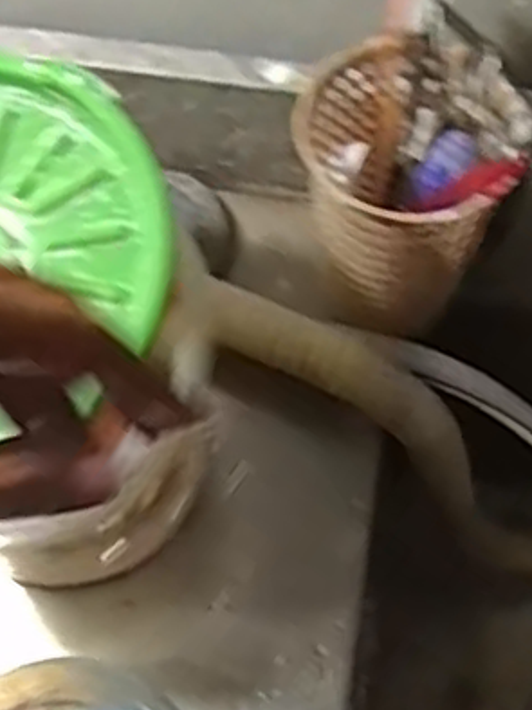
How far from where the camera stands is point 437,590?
81.8 cm

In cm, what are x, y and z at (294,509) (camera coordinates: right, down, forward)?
(1.5, 8.2, 55.6)

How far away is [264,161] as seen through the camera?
0.607 m

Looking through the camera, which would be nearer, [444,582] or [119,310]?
[119,310]

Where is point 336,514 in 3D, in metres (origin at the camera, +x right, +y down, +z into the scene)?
(0.037, 0.084, 0.552)

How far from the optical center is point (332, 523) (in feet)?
1.805

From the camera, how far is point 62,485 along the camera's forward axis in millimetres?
281

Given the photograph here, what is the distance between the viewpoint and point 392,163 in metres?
0.542

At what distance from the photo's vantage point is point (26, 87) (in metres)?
0.450

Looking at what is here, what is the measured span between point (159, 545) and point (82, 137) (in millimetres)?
215

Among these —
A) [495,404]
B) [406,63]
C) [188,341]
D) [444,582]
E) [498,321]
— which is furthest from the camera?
[498,321]

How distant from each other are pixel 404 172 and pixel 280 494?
7.04 inches

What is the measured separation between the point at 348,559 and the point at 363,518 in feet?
0.077

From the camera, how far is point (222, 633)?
1.766ft

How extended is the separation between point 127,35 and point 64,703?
1.087ft

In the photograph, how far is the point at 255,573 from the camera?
0.547 m

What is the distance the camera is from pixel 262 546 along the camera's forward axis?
0.551m

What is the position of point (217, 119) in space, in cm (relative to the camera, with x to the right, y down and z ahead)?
(-2.6, -13.0, 60.4)

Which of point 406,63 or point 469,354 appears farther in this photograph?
point 469,354

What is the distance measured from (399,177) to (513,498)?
0.385m

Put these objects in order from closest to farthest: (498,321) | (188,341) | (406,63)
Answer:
1. (188,341)
2. (406,63)
3. (498,321)

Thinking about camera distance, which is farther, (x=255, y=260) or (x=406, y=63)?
(x=255, y=260)

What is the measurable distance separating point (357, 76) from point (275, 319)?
0.123 meters
